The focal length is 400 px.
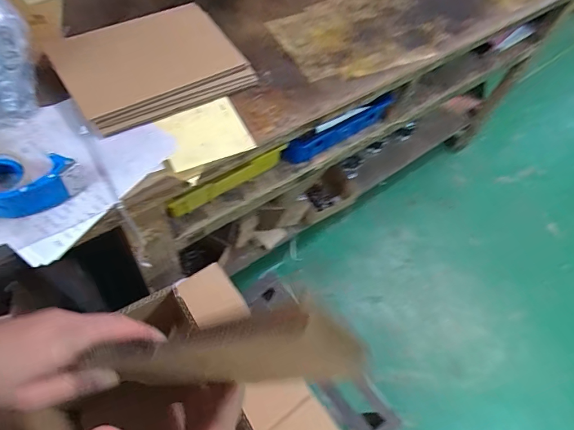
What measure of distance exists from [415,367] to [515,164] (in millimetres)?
1069

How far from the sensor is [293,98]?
0.837 m

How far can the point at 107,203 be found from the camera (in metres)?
0.640

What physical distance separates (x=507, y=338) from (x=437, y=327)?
0.941 ft

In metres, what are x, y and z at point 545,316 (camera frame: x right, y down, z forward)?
(0.977, 0.385, 1.537)

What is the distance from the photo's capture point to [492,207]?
1712 millimetres

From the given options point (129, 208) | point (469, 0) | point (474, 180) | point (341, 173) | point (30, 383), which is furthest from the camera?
point (474, 180)

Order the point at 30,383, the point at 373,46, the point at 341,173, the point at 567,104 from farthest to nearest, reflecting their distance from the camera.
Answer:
the point at 567,104
the point at 341,173
the point at 373,46
the point at 30,383

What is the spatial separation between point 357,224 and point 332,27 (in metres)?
0.802

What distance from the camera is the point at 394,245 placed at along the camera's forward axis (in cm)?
155.6

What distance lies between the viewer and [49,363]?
0.875ft

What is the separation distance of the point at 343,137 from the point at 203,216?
40.9cm

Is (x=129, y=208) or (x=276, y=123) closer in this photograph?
(x=129, y=208)

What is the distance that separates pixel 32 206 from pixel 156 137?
0.758 feet

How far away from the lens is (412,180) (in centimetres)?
170.5

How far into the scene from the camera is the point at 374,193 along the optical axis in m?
1.638

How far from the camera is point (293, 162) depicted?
998mm

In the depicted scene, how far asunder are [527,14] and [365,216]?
31.45 inches

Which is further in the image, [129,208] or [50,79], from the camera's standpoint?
[50,79]

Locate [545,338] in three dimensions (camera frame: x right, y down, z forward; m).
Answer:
(0.955, 0.460, 1.500)

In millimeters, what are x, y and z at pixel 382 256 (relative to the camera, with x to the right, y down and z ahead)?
(363, 158, 1524)

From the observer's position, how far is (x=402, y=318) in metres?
1.410

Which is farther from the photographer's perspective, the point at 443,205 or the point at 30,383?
the point at 443,205
